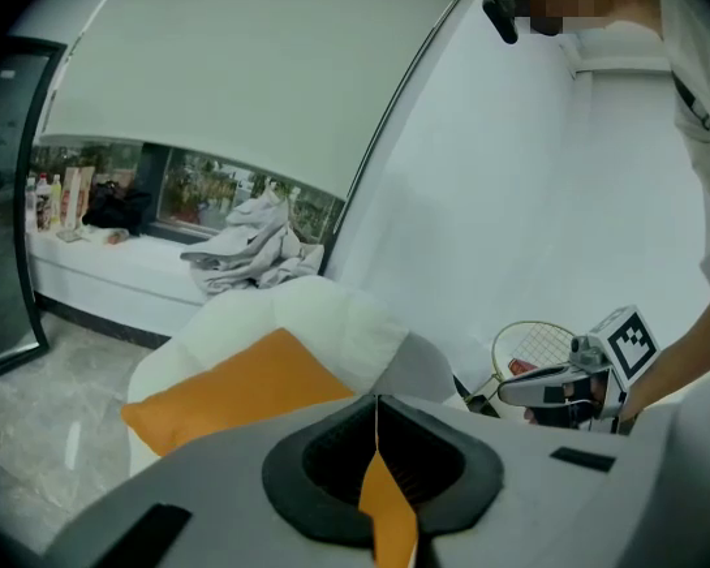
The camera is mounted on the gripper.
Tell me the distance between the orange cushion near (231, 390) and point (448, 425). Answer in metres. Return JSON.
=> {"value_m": 0.329}
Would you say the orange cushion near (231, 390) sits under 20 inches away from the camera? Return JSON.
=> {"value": true}
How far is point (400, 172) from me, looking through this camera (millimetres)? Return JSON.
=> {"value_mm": 628}
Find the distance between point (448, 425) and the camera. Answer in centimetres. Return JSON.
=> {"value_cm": 5.9}
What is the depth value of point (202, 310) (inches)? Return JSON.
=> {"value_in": 16.0}
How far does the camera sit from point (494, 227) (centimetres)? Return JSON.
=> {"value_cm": 83.2}
